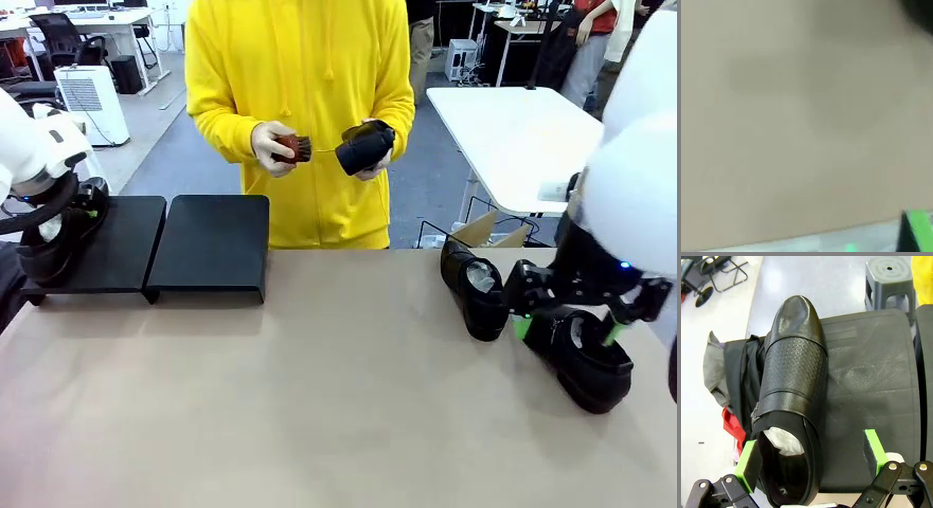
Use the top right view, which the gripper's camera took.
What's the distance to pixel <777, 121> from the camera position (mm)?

Roughly 358 millimetres

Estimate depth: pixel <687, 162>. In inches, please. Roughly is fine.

Roughly 14 inches

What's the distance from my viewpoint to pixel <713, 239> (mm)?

Roughly 392 millimetres

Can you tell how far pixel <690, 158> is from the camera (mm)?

Roughly 362 millimetres

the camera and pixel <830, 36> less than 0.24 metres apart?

No

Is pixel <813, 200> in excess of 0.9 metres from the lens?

No

